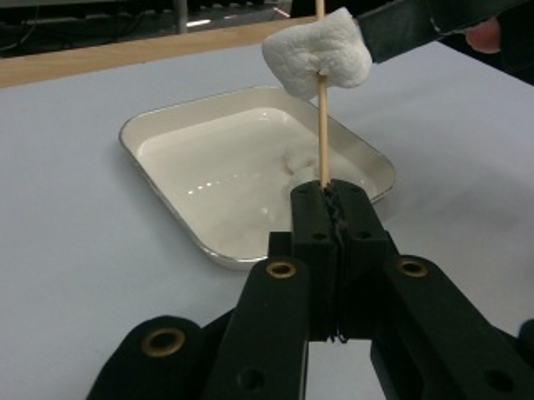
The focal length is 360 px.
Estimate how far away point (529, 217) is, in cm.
27.0
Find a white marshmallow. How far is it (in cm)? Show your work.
Position in the image: (316, 50)
Opposite edges: (275, 75), (362, 41)
Size in pixels = sqrt((362 - 275)^2 + (75 - 41)^2) = 93 px
Physical size: about 4.1 cm
Distance from the camera = focal length * physical size / size in pixels = 360 * 4.1 / 93 = 15.9 cm
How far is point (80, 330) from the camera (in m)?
0.164
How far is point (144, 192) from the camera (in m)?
0.232
